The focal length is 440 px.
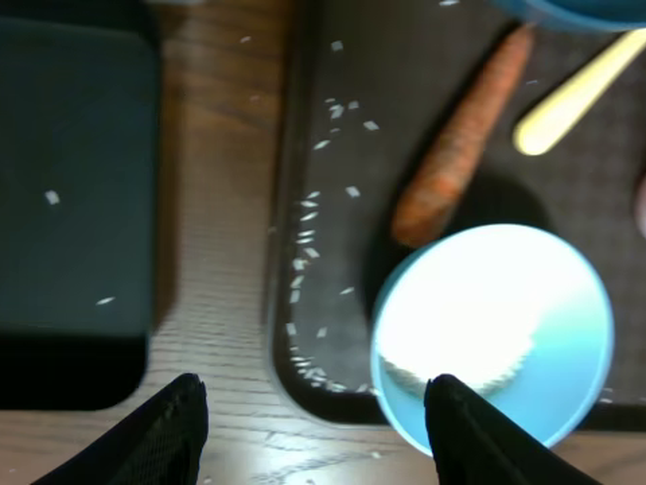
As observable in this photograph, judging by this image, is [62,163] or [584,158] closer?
[62,163]

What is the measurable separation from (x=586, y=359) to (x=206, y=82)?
24.0cm

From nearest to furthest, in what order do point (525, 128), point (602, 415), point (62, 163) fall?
point (62, 163)
point (525, 128)
point (602, 415)

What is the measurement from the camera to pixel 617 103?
253mm

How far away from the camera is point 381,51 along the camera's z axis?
0.755 feet

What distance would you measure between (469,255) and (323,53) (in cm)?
12.9

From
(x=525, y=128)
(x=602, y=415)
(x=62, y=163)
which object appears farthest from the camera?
(x=602, y=415)

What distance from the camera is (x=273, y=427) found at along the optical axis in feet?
0.817

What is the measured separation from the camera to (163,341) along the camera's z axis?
0.769 feet

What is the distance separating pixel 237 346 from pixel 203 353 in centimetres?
1.9

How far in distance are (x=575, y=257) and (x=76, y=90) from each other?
0.254m

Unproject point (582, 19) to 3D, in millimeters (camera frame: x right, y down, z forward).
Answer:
(118, -101, 199)

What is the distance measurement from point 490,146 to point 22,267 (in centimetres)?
25.6

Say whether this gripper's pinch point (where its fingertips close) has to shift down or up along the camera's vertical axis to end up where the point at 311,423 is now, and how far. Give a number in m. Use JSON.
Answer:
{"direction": "down", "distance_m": 0.071}

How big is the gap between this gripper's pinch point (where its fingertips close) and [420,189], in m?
0.149

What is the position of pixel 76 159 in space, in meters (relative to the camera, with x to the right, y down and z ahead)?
(-0.124, -0.041, 0.215)

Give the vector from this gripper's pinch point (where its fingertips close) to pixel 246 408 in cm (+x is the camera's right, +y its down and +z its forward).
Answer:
(-4.0, 6.0, 15.0)

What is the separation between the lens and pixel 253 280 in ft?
0.780

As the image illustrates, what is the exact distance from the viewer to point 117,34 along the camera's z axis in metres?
0.210

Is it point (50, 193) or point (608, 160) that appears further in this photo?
point (608, 160)

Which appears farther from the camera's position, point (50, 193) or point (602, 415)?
point (602, 415)

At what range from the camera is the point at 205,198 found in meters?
0.229

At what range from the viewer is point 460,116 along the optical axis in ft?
0.730

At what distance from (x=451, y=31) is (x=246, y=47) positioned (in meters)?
0.109

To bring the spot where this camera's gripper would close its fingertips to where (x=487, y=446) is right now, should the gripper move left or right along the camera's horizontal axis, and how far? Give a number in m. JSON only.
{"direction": "right", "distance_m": 0.027}

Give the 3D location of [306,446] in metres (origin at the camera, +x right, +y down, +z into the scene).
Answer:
(-0.010, 0.119, 0.253)

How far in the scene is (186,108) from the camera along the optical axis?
0.222m
